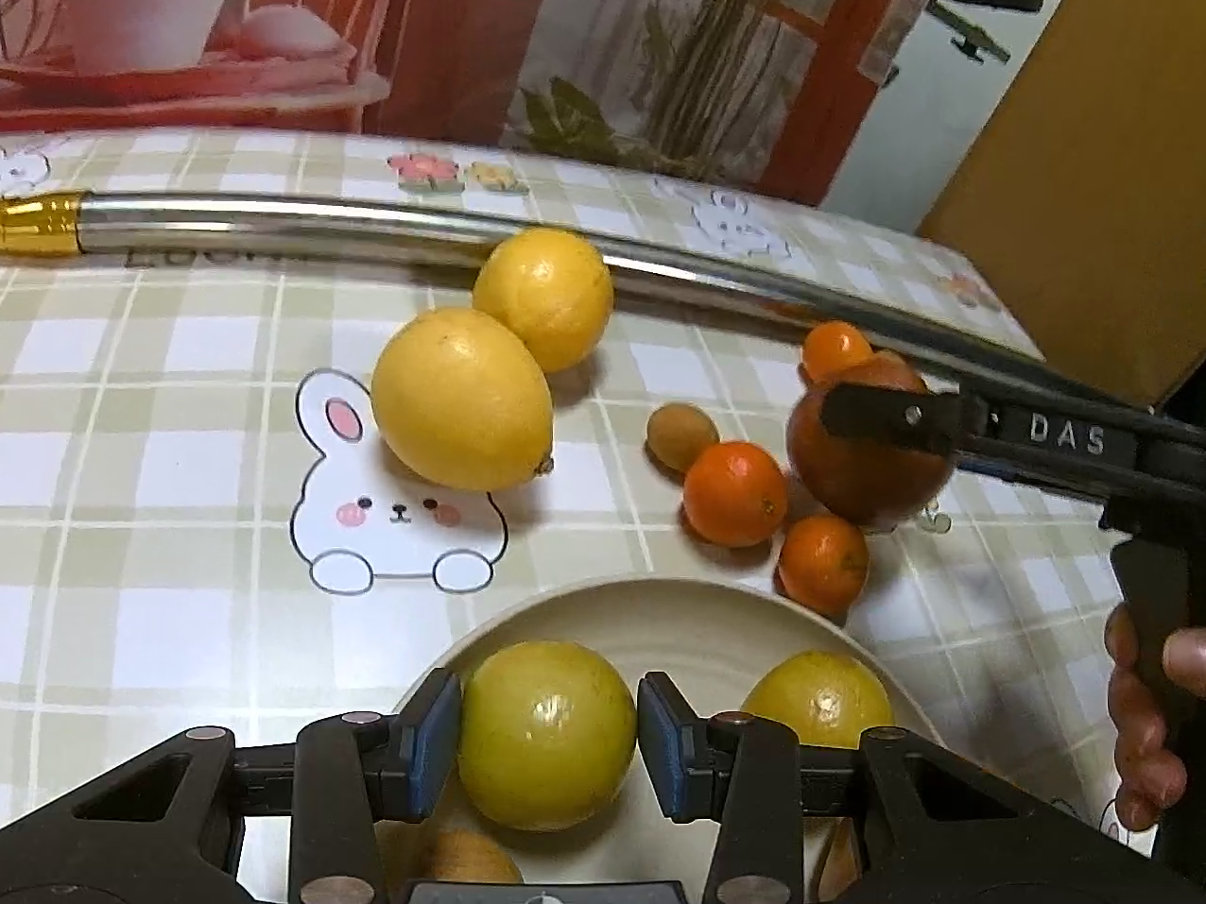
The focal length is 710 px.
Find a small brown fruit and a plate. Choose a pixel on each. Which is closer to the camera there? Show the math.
Small brown fruit: at (681, 432), depth ≈ 26.4 cm
Plate: at (713, 637), depth ≈ 21.9 cm
Comparison: 21.9 < 26.4
Closer to the camera: plate
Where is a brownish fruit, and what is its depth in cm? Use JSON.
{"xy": [866, 483], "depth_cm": 23.1}
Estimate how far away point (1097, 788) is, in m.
0.24
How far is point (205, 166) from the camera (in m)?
0.32
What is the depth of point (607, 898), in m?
0.06
